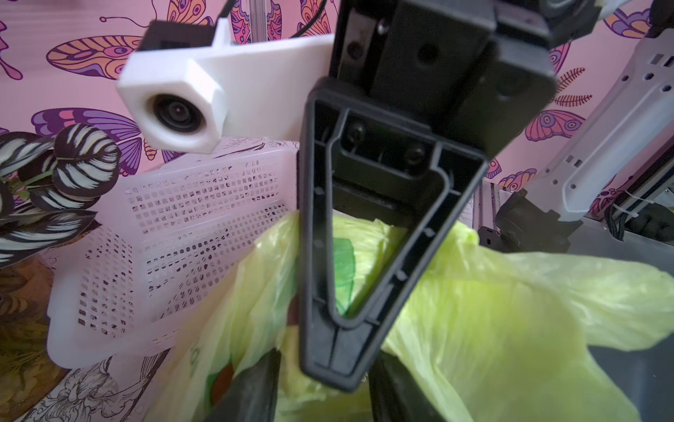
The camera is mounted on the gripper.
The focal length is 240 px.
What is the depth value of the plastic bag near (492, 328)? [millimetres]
81 millimetres

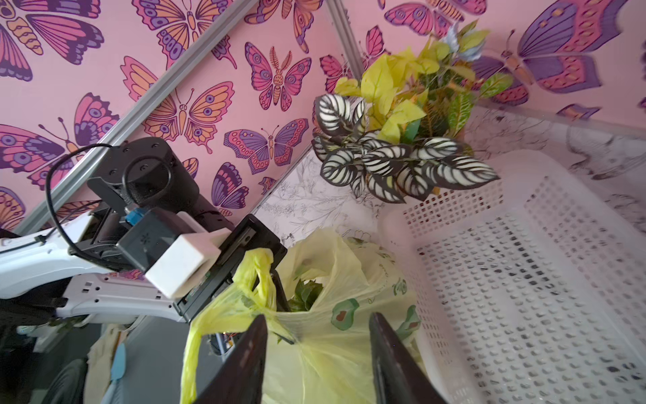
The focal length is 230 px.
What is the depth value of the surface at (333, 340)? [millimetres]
197 millimetres

